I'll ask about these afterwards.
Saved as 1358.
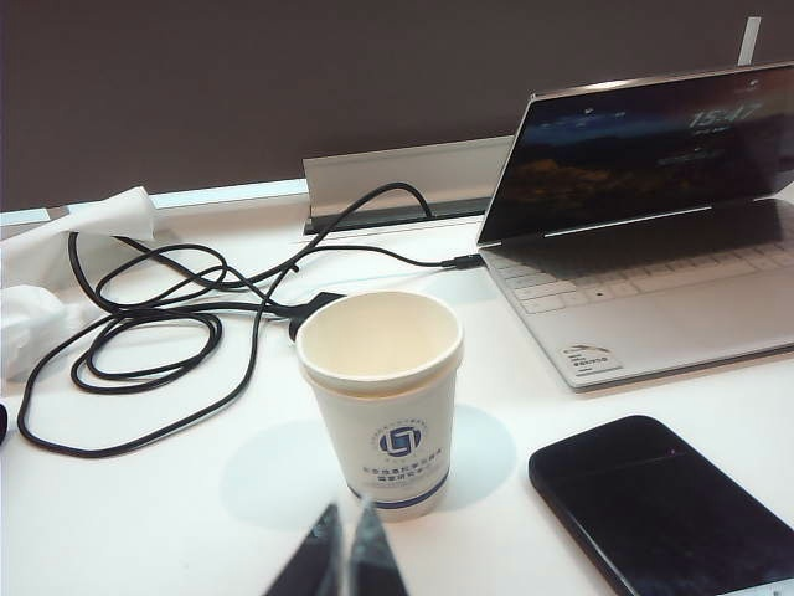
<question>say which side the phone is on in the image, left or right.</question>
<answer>right</answer>
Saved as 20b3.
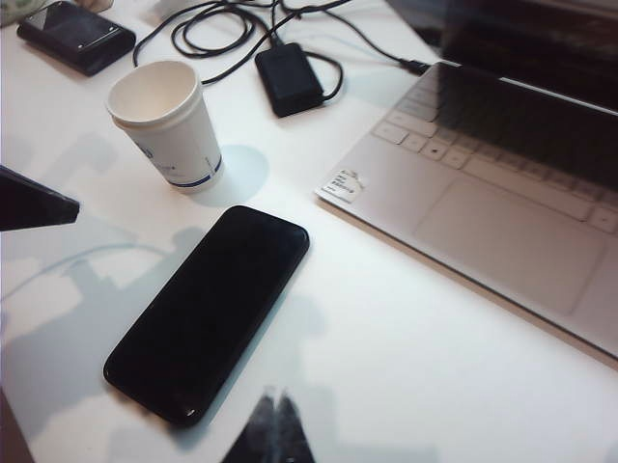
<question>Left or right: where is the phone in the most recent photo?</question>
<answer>left</answer>
